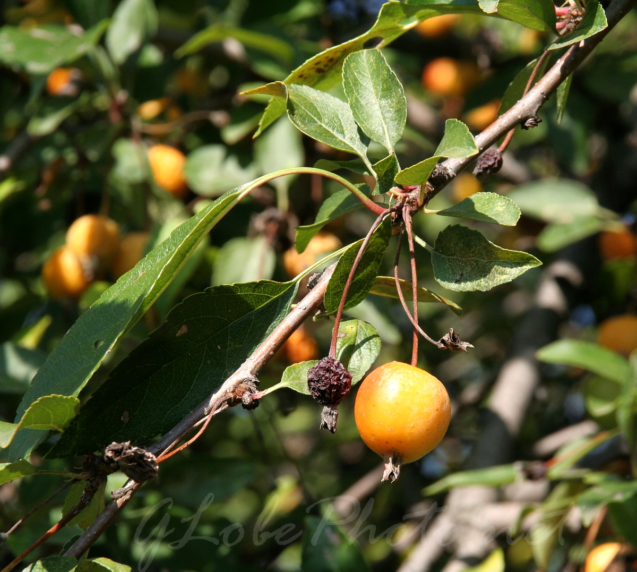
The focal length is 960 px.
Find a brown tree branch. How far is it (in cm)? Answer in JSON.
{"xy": [209, 407], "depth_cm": 24.4}
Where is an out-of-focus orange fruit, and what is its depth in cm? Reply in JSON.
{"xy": [309, 253], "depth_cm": 41.9}
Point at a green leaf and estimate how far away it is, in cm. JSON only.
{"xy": [115, 317], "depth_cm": 24.1}
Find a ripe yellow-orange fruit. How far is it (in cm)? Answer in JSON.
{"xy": [401, 413], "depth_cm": 23.2}
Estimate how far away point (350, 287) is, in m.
0.250
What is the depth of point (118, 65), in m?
0.451
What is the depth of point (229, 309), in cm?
25.6
